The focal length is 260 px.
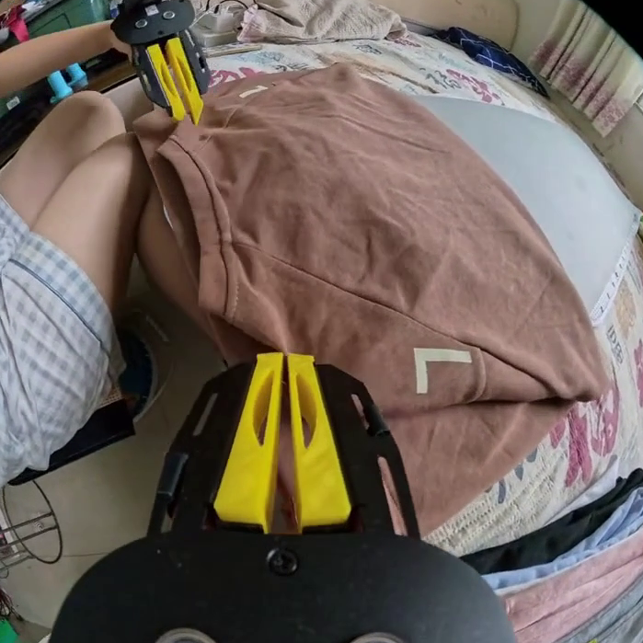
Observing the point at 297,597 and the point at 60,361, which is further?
the point at 60,361

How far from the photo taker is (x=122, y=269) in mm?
350

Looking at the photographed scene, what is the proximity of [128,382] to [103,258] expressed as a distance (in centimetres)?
65.1

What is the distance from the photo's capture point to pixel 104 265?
307 millimetres

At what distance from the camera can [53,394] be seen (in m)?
0.230

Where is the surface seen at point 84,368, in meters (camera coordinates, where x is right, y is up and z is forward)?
(-0.352, -0.056, 0.280)

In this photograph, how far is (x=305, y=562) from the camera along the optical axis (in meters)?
0.038

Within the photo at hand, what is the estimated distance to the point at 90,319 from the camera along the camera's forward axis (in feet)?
0.932

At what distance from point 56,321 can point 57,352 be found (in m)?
0.045

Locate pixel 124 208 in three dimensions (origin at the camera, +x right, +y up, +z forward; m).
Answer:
(-0.302, 0.196, 0.323)

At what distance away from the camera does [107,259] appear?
1.019ft

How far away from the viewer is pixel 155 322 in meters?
0.955

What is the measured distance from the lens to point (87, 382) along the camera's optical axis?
0.289 metres

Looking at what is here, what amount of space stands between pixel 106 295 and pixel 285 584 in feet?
1.443

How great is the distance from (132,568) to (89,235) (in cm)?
43.1

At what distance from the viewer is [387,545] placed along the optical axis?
42mm

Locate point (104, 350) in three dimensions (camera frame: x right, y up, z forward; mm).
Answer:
(-340, -32, 317)

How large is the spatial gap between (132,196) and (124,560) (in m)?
0.477

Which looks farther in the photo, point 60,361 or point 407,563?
point 60,361

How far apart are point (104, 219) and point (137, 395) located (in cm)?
70.1
